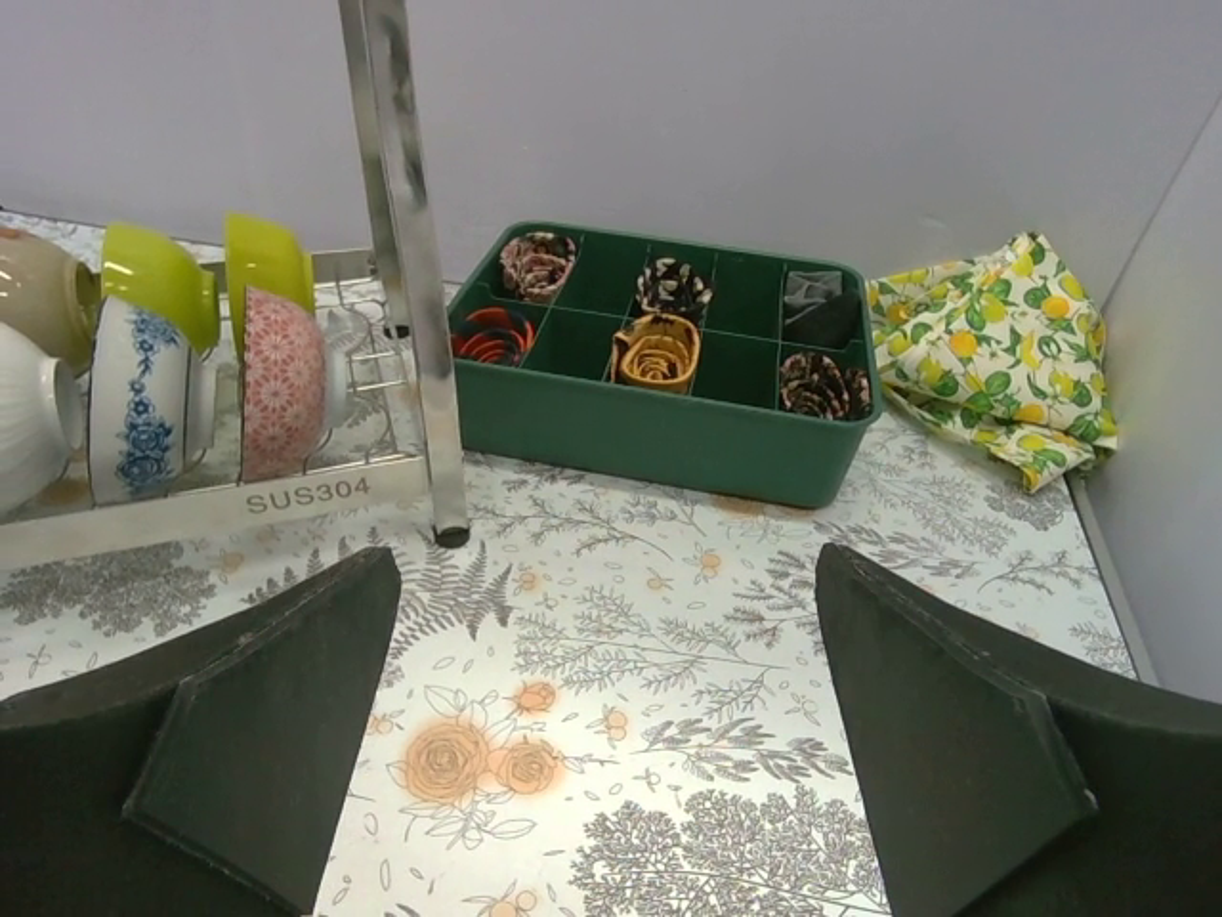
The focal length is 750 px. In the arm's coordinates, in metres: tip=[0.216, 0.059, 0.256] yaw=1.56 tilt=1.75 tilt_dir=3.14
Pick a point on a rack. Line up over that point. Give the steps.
Rack: at (401, 249)
Where the gripper would land: below the image
Offset right in the image ≈ -0.104 m
Offset up in the image ≈ 0.260 m
Image right, in the arm's axes = (cos(yaw), sin(yaw)) = (cos(1.56), sin(1.56)) = (0.011, 1.000)
Image up, in the arm's axes = (-sin(yaw), cos(yaw)) = (-1.000, 0.011)
Move = offset right × image right + offset up × image up = -0.104 × (0.011, 1.000) + 0.260 × (-1.000, 0.011) = (-0.261, -0.101) m
New position = tip + move = (0.216, 0.059) + (-0.261, -0.101) = (-0.045, -0.042) m
Distance to move = √((-0.261)² + (-0.101)²) = 0.280 m
Lined up already (within 0.02 m)? 0.280 ≥ 0.02, so no
